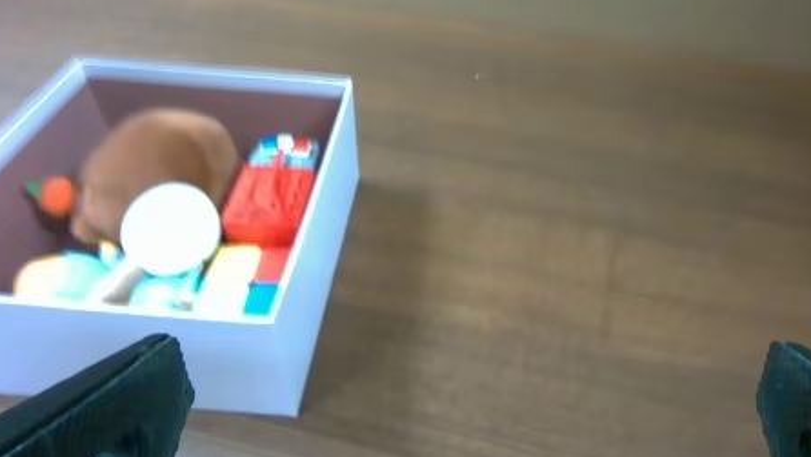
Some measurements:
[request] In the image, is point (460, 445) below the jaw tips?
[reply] Yes.
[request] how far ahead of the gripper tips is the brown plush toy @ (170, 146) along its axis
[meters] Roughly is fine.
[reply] 0.24 m forward.
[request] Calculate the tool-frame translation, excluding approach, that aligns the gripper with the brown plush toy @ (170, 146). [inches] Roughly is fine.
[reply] 7 in to the left / 3 in down.
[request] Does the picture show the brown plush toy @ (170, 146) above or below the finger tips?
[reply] Above.
